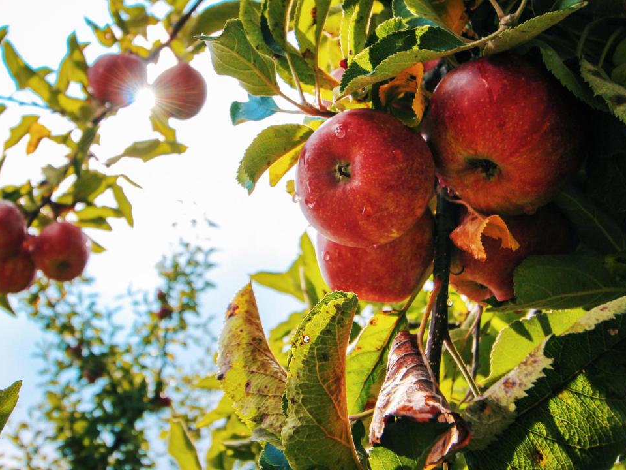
The real width of the red apple near (503, 134) is roughly 76 mm.
The width across the apple cluster near (465, 157) works out to 147 mm.
The curled dry leaf near (251, 367) measures 29 mm across.
The apple cluster near (465, 157) and the curled dry leaf near (251, 367) sit about 154 mm from each other.
The green leaf near (319, 389) and the red apple near (503, 134) are 164 mm apart.
